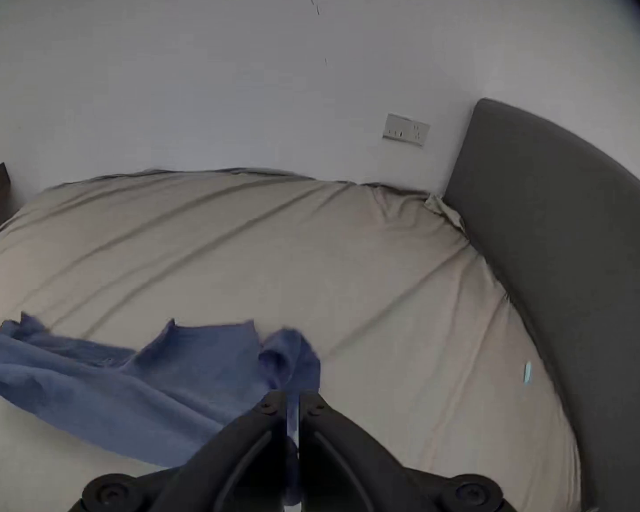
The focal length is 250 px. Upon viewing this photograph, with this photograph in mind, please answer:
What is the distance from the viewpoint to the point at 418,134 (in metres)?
0.875

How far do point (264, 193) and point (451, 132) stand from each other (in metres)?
0.778

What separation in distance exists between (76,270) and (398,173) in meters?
1.116

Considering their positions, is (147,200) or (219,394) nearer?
(219,394)

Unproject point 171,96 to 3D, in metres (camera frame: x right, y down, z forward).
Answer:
(-0.494, -0.588, 0.676)

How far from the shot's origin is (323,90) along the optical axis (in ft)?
2.483

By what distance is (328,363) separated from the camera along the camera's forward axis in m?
0.373

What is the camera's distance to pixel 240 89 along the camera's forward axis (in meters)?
0.716

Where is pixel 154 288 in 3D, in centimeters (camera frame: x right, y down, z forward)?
(-32.4, 5.6, 41.8)

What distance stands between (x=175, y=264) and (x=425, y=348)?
0.531 metres

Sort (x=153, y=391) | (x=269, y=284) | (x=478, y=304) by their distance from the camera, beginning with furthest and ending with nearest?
(x=478, y=304), (x=269, y=284), (x=153, y=391)

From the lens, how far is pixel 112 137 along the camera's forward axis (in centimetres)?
70.1

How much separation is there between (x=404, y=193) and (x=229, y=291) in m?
0.818

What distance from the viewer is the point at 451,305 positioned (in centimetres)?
52.6

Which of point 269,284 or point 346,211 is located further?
point 346,211

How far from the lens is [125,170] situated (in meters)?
0.800

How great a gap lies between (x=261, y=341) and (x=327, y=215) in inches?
17.73

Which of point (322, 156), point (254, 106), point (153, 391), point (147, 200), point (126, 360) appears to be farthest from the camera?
point (322, 156)

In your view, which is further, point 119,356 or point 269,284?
point 269,284

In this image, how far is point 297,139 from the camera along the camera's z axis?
86.0cm

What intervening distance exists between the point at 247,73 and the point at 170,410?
0.928 m

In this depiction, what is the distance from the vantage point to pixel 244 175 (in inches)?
34.56

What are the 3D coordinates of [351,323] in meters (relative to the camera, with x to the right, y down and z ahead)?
(0.058, 0.121, 0.441)
